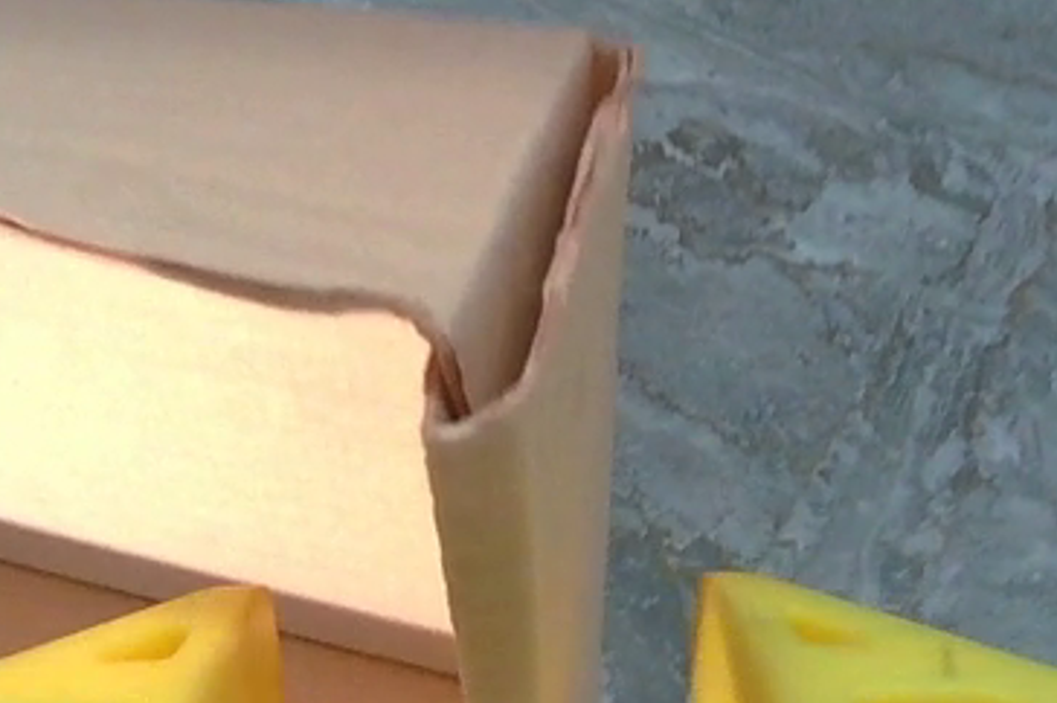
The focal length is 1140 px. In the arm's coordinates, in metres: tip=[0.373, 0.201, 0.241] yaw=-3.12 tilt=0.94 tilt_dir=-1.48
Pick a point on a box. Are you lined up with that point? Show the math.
Box: at (10, 309)
Where the gripper would land if lowered straight down: (487, 637)
Offset right in the picture ≈ -0.058 m
Offset up in the picture ≈ 0.041 m
Picture right, in the arm's axes = (cos(yaw), sin(yaw)) = (cos(-3.12), sin(-3.12)) = (-1.000, -0.022)
Picture up, in the arm's axes = (-sin(yaw), cos(yaw)) = (0.022, -1.000)
Move = offset right · picture right + offset up · picture up = -0.058 · (-1.000, -0.022) + 0.041 · (0.022, -1.000) = (0.059, -0.040) m
Goal = tip + move = (0.373, 0.201) + (0.059, -0.040) = (0.432, 0.161) m
Length of the move = √(0.059² + (-0.040)²) = 0.071 m
Lined up (within 0.02 m)? 0.071 ≥ 0.02, so no
